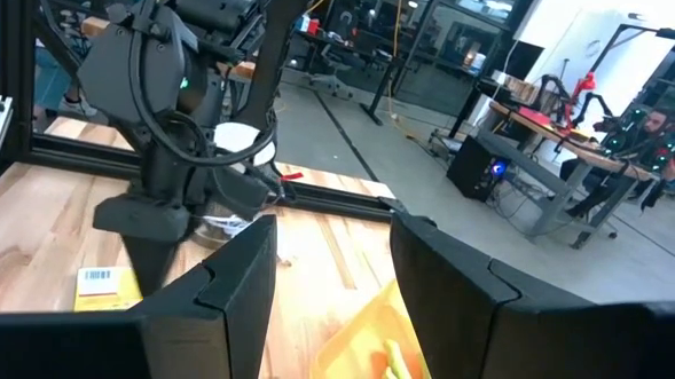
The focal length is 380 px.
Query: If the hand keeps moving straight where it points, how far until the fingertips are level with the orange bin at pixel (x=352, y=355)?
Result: Roughly 0.262 m
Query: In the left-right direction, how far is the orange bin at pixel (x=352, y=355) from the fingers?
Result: Right: 0.048 m
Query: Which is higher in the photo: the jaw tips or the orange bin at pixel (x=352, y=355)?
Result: The jaw tips
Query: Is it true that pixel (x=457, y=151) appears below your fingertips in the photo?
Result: No
